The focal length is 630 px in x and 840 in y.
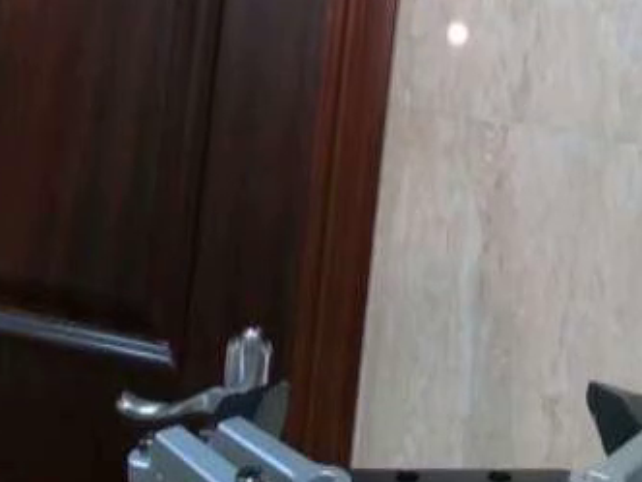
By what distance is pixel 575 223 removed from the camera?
46.1 cm

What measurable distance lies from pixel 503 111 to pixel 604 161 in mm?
82

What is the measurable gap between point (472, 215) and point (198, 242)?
0.28m

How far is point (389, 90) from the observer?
18.43 inches

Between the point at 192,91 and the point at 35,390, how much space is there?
26.7 centimetres

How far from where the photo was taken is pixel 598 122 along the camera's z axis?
1.495 feet

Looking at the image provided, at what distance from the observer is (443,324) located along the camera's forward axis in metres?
0.48

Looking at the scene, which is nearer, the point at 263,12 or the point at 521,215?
the point at 521,215

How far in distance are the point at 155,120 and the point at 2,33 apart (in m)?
0.17

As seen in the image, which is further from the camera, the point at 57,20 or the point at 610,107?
the point at 57,20

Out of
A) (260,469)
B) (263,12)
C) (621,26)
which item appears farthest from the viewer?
(263,12)

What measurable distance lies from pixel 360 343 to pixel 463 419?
0.09m

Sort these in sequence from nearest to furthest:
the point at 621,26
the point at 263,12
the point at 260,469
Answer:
the point at 260,469, the point at 621,26, the point at 263,12

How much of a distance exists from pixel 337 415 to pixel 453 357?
0.09 meters

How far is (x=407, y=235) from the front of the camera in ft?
1.60

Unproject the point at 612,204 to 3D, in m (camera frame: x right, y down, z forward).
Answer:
(0.221, -0.021, 0.455)

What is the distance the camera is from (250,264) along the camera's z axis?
61.6 cm

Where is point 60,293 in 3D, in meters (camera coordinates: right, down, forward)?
(-0.250, 0.036, 0.657)

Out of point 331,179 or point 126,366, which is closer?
point 331,179

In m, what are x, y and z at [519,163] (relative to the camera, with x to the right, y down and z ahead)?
(0.153, -0.045, 0.469)

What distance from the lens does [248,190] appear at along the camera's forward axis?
0.61m

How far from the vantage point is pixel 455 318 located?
1.578 ft

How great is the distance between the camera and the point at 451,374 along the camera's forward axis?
48.2cm
